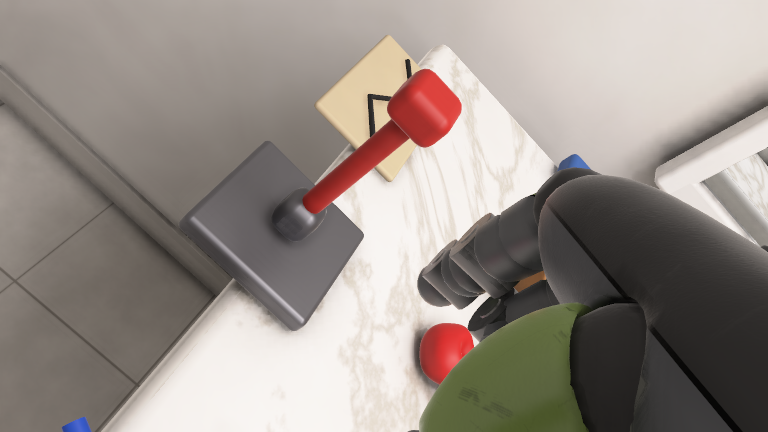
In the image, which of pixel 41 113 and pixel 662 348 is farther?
pixel 41 113

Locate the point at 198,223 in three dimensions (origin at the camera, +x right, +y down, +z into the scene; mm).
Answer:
(-121, 5, 415)

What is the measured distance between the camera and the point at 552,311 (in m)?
0.094

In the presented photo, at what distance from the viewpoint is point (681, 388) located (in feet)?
0.234

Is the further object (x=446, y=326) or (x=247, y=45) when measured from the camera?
(x=247, y=45)

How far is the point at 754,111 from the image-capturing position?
0.803 metres

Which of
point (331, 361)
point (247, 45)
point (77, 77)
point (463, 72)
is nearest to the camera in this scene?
point (331, 361)

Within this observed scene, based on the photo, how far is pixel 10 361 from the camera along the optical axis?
112.6 cm

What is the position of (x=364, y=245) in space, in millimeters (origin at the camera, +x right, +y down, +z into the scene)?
(-16, 25, 530)

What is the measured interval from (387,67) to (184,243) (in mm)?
867

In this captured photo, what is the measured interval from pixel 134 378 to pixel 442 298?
1.206 metres

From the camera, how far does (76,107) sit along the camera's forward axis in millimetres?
1275

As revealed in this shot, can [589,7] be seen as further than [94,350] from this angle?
No

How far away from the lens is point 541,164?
799 mm

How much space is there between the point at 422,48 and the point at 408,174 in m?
0.372

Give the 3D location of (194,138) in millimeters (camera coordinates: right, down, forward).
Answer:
(-359, -147, 1200)

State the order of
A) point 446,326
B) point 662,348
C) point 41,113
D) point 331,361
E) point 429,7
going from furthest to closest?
point 41,113
point 429,7
point 446,326
point 331,361
point 662,348

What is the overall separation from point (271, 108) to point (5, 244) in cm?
59.4

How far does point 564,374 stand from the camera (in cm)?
8.4

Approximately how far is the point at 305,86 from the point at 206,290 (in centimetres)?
61.8

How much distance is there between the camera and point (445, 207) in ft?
2.057

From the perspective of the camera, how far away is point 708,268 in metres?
0.083

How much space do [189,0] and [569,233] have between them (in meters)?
1.040
